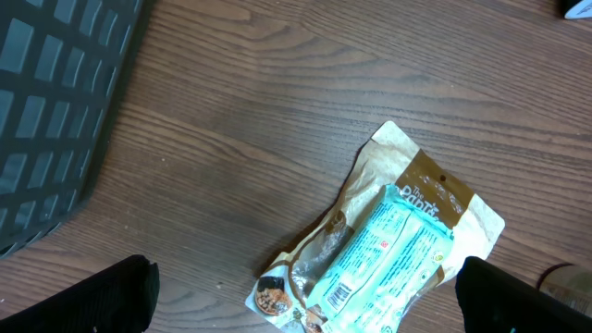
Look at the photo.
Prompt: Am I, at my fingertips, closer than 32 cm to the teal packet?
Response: Yes

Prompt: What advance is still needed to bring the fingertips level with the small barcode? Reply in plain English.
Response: 11.1 cm in the pointing direction.

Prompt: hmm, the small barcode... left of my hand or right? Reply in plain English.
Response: Going by the photo, right.

